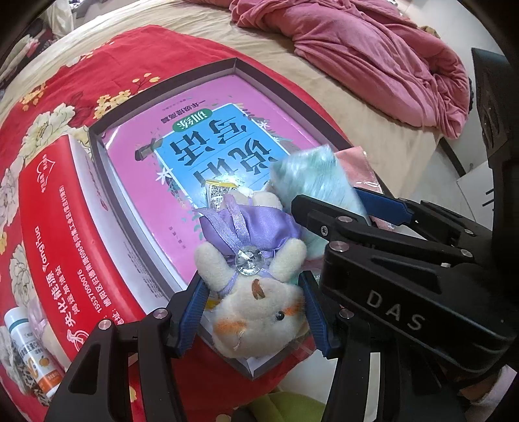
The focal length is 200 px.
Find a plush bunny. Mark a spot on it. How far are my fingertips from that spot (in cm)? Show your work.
Where the fingertips would meet: at (255, 274), depth ≈ 13.1 cm
Plush bunny: at (258, 315), depth ≈ 8.8 cm
Forward = object depth - fingertip depth = 8.8 - 13.1 = -4.3 cm
Right of the fingertips ≈ 0.2 cm
Down from the fingertips ≈ 0.9 cm
Straight-line distance = sqrt(forward^2 + right^2 + down^2) = sqrt((-4.3)^2 + 0.2^2 + 0.9^2) = 4.4 cm
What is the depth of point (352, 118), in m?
0.26
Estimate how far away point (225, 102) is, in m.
0.22
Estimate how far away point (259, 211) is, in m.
0.12
